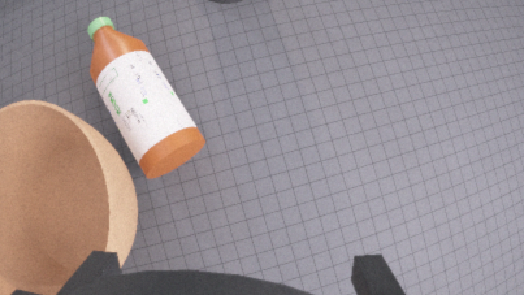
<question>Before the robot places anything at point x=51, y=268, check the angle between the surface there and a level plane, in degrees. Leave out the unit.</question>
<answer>67</answer>
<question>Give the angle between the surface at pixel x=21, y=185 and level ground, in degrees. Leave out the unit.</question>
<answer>69</answer>
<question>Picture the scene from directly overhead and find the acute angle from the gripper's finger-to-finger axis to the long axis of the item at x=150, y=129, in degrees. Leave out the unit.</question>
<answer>56</answer>
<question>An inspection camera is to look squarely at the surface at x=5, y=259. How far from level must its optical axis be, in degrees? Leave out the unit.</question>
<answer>9</answer>
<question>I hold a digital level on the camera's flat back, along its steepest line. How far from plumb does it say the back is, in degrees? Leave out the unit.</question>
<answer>81</answer>
